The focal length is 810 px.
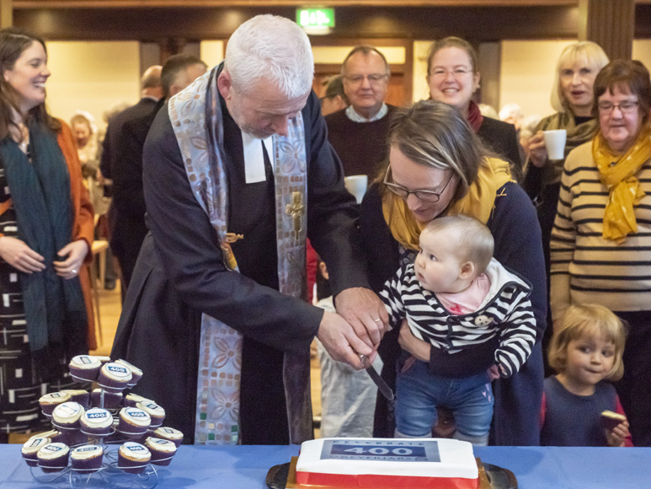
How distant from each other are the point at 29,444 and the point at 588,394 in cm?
194

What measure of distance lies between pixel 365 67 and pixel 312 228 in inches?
71.8

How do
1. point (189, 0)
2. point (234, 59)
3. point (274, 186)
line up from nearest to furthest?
point (234, 59)
point (274, 186)
point (189, 0)

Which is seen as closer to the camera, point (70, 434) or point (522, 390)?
point (70, 434)

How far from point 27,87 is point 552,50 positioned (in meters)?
9.47

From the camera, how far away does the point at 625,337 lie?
9.48 feet

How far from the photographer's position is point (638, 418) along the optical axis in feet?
9.97

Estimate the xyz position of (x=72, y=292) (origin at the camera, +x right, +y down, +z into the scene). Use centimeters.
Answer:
(-99, 19, 315)

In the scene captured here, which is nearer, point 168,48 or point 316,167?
point 316,167

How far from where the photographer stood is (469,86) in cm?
331

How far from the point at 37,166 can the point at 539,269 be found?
1.98m

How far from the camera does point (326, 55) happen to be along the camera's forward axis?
1092 cm

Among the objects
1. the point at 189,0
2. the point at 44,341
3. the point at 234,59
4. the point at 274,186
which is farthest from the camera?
the point at 189,0

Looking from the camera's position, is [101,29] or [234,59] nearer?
[234,59]

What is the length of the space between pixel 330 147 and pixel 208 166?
387mm

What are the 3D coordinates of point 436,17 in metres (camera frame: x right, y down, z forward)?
(1.43, -2.92, 10.49)

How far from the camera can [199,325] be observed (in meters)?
2.04

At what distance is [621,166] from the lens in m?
2.94

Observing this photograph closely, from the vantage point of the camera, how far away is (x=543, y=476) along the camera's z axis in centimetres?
153

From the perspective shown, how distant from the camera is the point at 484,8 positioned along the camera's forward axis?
10424mm

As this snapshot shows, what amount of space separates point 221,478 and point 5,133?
1.91 m

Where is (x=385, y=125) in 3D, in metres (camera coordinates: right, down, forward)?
(0.28, -0.56, 3.80)

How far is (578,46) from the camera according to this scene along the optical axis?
3530mm
